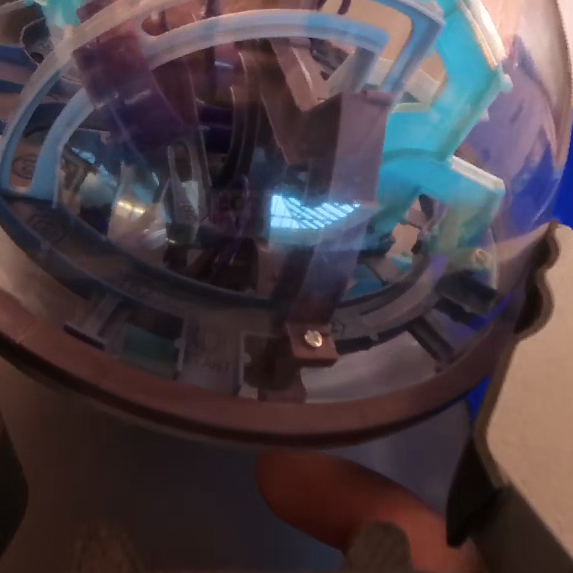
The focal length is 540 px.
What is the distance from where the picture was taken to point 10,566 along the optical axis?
14.6 centimetres

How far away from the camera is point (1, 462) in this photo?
69 millimetres

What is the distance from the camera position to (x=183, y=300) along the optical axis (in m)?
0.091

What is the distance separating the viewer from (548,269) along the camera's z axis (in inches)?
4.28

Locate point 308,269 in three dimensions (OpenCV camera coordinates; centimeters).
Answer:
(0.3, -0.3, 9.3)

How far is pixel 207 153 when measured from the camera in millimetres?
88

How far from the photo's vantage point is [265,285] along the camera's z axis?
9.3 cm

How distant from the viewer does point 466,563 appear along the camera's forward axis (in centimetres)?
11.1

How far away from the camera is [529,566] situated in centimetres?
6.8

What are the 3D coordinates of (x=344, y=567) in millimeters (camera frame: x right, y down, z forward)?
(6, 29, 60)

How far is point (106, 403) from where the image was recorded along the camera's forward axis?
88mm
